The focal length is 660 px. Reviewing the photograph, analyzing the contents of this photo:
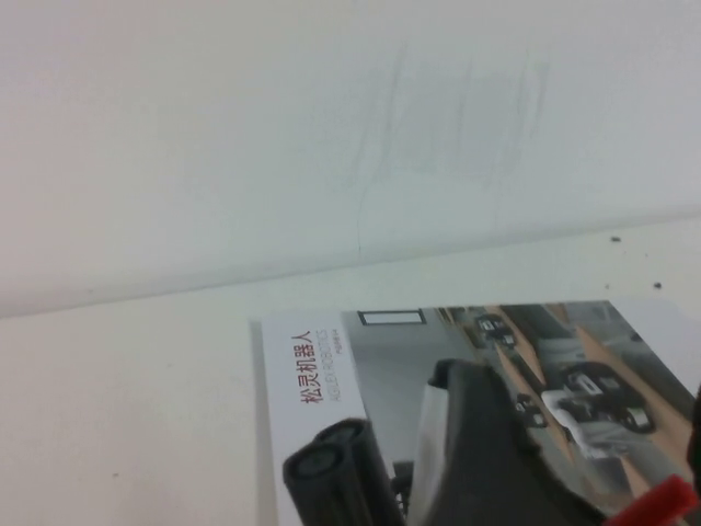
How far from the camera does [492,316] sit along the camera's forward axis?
18.13 inches

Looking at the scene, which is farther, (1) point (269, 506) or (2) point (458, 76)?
(2) point (458, 76)

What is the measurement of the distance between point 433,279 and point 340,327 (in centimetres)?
9.3

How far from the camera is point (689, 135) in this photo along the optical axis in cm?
53.3

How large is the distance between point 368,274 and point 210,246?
4.76 inches

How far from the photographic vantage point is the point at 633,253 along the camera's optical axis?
21.30 inches

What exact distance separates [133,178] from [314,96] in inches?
4.98

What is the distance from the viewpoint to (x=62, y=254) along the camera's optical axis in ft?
1.453

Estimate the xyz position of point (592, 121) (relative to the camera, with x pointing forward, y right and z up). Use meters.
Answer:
(0.497, 0.184, 0.112)

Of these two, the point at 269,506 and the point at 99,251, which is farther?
the point at 99,251

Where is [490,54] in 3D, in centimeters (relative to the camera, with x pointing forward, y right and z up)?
(44.0, 9.7, 14.3)

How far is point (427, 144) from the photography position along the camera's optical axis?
468 millimetres

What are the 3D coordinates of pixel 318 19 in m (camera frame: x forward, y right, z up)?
(0.395, -0.015, 0.150)

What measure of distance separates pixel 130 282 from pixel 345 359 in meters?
0.167

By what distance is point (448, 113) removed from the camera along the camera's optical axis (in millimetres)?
457

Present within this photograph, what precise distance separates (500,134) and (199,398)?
0.278 metres

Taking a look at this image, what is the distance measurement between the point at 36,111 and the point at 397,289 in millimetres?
262

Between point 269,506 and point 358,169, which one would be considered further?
point 358,169

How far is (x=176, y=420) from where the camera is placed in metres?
0.373

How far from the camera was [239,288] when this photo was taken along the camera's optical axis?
0.487 meters

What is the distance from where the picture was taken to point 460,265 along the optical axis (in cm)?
51.9
